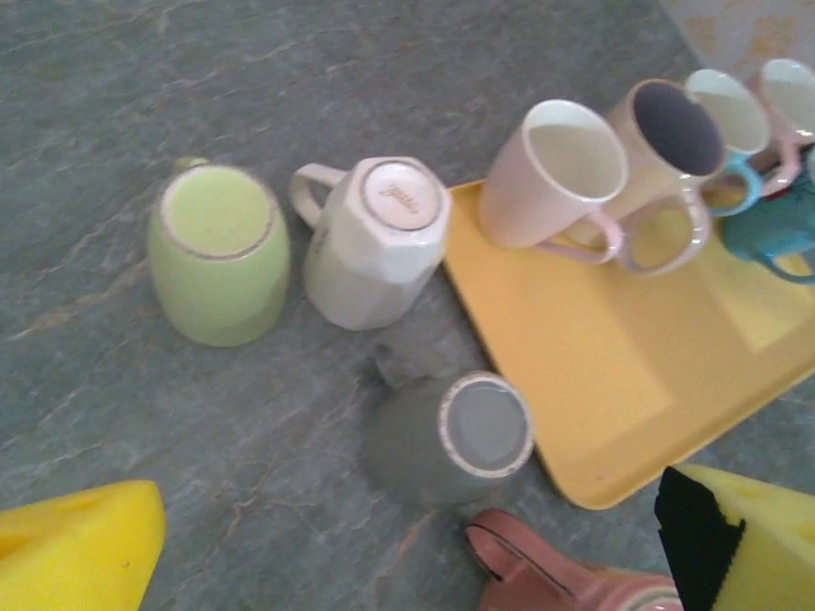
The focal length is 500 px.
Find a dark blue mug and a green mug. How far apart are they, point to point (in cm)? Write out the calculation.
Dark blue mug: pixel (777, 228), depth ~ 44.5 cm
Green mug: pixel (219, 255), depth ~ 24.2 cm
Gap in the image plane ~ 42.8 cm
Depth gap = 44.5 - 24.2 = 20.3 cm
Straight-line distance = sqrt(gap in the image plane**2 + depth gap**2) = sqrt(42.8**2 + 20.3**2) = 47.4 cm
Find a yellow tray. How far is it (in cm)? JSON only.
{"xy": [634, 369], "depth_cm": 41.3}
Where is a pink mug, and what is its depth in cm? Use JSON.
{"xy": [536, 578], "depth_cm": 27.1}
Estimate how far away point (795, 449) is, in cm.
43.4
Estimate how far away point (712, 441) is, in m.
0.412
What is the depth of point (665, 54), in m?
0.597
